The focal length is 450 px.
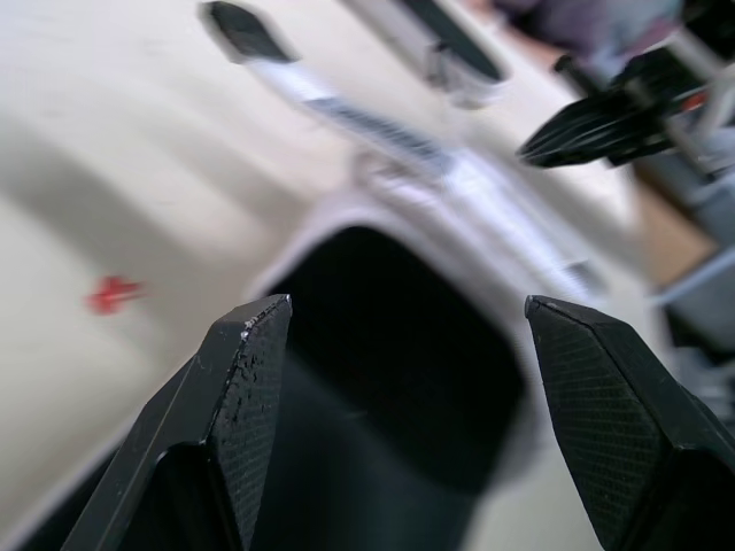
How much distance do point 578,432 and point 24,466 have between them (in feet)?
0.37

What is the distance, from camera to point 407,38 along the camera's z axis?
34.9cm

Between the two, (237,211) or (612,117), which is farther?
(612,117)

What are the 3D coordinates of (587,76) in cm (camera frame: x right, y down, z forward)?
(12.7, -11.6, 25.7)

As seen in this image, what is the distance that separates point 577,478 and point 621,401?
22 millimetres

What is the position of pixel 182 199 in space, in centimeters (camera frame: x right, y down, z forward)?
(-6.7, -2.8, 16.3)

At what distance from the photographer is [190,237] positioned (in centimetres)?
15.5

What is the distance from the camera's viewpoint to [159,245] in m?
0.15

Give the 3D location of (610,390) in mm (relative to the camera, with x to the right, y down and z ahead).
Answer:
(37, 18, 69)

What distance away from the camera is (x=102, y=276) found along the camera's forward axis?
0.435 ft

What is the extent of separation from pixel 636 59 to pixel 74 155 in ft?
0.90

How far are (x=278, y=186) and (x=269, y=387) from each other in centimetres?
12.2

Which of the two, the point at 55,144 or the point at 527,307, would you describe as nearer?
the point at 527,307

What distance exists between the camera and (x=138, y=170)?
0.528ft

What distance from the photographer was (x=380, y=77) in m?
0.32

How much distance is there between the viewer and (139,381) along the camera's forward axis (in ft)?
0.39

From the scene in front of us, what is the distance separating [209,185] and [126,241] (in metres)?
0.04

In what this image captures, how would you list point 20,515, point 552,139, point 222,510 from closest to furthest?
1. point 222,510
2. point 20,515
3. point 552,139

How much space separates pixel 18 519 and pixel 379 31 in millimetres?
373

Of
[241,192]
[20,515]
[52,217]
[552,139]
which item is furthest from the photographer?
[552,139]

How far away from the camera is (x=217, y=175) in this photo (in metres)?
0.18

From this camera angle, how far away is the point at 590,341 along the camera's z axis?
0.248 feet

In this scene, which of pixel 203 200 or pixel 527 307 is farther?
pixel 203 200
